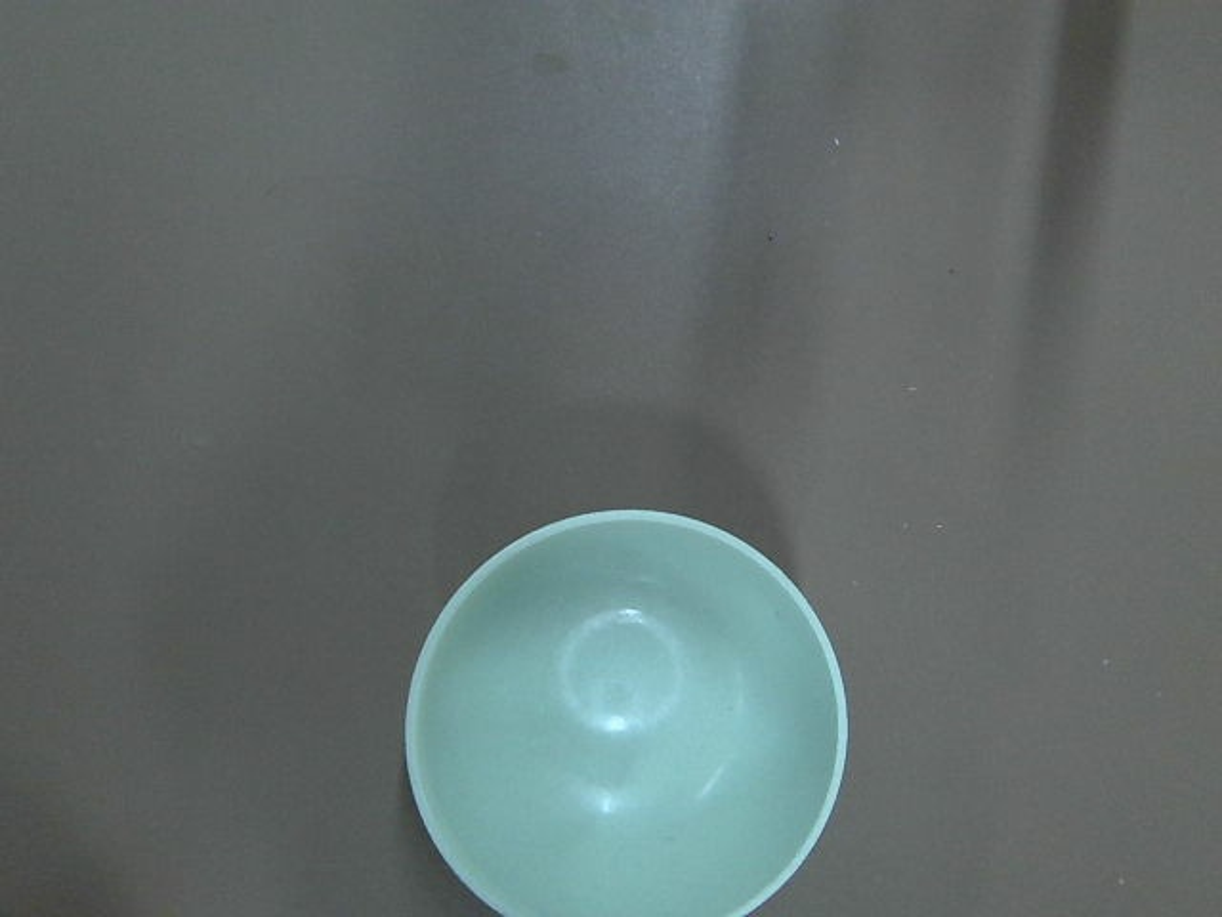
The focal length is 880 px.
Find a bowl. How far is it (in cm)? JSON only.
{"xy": [625, 730], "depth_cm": 32.0}
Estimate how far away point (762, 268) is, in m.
0.329
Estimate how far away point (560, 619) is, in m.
0.315
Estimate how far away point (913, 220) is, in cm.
33.2
